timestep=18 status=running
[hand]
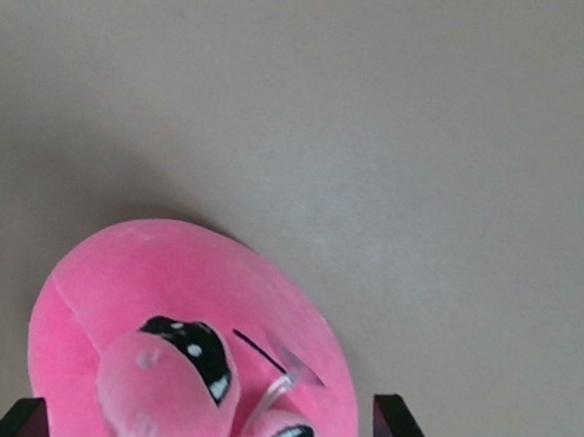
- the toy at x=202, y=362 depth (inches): 7.3
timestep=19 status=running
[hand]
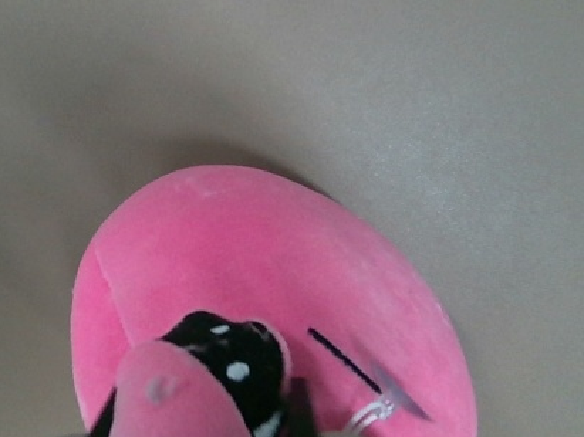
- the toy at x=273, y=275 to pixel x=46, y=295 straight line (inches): 7.0
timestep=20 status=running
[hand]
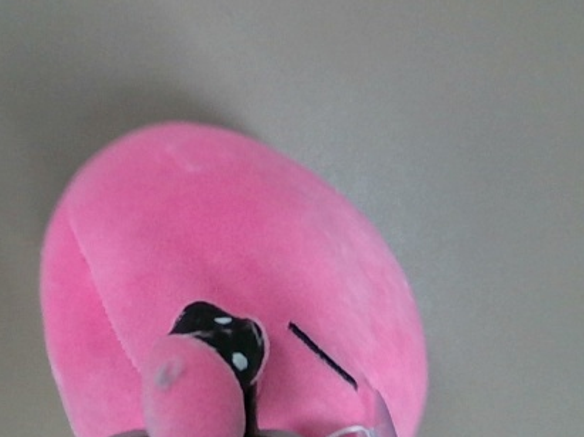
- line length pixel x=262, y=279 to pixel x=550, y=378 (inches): 9.8
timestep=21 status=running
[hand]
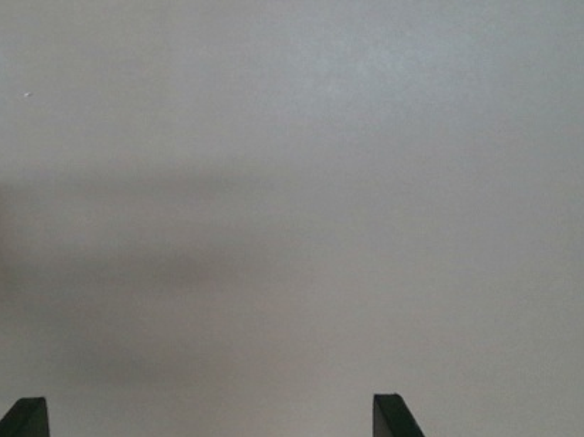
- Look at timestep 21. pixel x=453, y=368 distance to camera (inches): 25.2
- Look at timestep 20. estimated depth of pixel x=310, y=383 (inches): 7.1
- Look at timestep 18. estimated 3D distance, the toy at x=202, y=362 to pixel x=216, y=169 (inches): 7.1
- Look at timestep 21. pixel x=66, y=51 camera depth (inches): 22.1
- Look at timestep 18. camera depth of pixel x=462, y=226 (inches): 14.3
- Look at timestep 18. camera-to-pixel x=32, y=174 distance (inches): 13.1
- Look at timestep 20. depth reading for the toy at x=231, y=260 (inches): 8.2
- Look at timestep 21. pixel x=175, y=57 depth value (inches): 22.2
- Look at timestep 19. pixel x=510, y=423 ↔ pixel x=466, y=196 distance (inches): 5.0
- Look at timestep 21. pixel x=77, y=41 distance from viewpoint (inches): 22.0
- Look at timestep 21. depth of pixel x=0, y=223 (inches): 23.5
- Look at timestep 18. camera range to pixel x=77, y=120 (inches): 13.1
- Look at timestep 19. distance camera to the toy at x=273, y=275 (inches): 7.3
